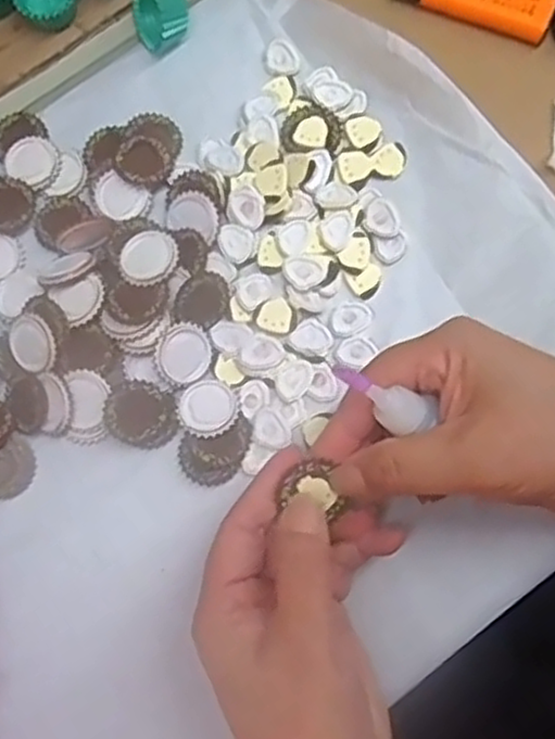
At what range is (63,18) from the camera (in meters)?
0.389

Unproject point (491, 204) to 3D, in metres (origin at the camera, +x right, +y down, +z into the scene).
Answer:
(0.099, -0.076, 0.360)

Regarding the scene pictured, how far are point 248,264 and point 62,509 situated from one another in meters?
0.142

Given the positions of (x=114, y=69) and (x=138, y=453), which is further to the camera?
(x=114, y=69)

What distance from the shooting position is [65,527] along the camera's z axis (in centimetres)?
33.6

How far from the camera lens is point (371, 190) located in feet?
1.201

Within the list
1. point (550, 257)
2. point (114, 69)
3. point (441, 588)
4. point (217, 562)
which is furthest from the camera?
point (114, 69)

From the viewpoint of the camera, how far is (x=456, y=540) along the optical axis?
0.328m

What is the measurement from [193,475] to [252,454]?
0.092 feet

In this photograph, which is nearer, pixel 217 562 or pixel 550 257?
pixel 217 562

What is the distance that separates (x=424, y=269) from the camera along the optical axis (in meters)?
0.358

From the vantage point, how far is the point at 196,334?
0.341 m

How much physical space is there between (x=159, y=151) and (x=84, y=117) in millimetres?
47

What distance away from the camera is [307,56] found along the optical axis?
1.268 feet

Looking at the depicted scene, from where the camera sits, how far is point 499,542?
1.065 feet

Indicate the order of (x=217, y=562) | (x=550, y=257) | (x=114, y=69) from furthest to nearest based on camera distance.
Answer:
1. (x=114, y=69)
2. (x=550, y=257)
3. (x=217, y=562)

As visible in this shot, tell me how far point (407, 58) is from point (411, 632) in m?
0.262

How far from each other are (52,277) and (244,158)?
108mm

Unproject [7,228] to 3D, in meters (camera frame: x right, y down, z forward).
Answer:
(-0.132, -0.069, 0.367)

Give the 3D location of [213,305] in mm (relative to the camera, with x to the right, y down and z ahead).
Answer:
(-30, -30, 353)

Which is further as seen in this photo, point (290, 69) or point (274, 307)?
point (290, 69)

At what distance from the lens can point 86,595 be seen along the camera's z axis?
12.84 inches
